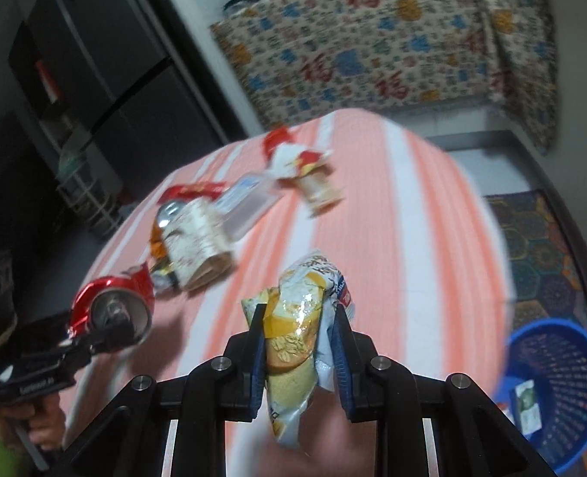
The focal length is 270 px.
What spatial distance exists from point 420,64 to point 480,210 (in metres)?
0.766

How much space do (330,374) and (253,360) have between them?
0.116 feet

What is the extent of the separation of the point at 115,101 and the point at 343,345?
1.358 meters

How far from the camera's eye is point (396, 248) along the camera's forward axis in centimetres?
20.7

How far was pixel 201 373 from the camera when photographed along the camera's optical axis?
0.071 metres

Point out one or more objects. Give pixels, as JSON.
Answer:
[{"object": "patterned mat", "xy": [534, 239]}, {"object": "blue basket", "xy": [560, 391]}, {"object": "clear plastic box", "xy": [248, 204]}]

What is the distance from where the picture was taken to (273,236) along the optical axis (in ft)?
0.938

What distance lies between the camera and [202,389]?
64 mm

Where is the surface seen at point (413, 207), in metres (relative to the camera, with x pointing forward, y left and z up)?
(0.228, -0.111, 0.029)

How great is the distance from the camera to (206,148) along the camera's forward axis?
3.454ft

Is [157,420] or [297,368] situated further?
[297,368]

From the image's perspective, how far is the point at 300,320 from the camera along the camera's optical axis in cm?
9.8

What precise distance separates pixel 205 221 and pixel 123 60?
107.8cm

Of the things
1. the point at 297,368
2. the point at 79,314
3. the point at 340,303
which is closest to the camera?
the point at 297,368

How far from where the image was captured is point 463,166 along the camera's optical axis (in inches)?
33.24

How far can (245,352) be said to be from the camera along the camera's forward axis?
84 millimetres

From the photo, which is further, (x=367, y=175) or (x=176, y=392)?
(x=367, y=175)

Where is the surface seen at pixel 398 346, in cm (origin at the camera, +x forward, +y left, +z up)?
(15.5, -6.9, -7.1)
